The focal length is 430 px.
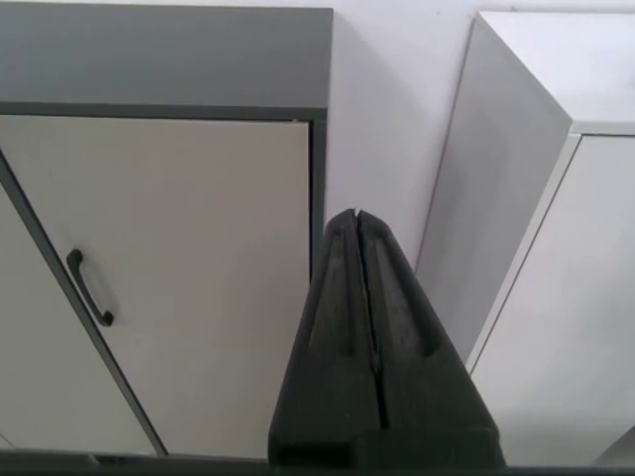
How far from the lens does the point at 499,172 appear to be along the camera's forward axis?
407 millimetres

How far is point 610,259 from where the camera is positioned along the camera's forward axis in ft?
1.167

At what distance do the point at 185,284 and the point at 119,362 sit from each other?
193 mm

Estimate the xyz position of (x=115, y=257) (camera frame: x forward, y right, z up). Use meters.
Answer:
(0.396, -0.181, -0.017)

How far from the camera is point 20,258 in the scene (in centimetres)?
40.7

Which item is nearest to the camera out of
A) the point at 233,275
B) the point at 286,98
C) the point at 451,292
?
the point at 286,98

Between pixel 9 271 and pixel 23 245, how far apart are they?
5.0 centimetres

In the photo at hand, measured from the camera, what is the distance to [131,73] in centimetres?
33.0

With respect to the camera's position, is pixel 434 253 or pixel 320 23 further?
pixel 434 253

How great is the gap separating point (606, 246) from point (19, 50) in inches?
19.88

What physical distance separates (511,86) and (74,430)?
0.760 meters

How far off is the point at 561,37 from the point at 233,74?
12.02 inches

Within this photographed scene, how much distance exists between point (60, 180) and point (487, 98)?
0.397 meters

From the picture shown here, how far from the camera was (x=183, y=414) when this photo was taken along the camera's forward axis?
0.617 metres

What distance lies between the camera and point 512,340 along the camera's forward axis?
0.442m

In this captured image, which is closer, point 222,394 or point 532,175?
point 532,175

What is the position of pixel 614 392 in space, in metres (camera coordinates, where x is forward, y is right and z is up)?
(0.520, 0.355, -0.184)

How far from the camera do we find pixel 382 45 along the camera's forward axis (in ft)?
1.739

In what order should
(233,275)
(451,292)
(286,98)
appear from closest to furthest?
(286,98) → (233,275) → (451,292)

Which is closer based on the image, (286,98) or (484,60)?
(286,98)

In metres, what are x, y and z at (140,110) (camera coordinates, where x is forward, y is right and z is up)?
(0.296, -0.118, 0.085)

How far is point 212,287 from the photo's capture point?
41.2 centimetres

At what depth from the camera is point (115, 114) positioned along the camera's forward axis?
300 mm
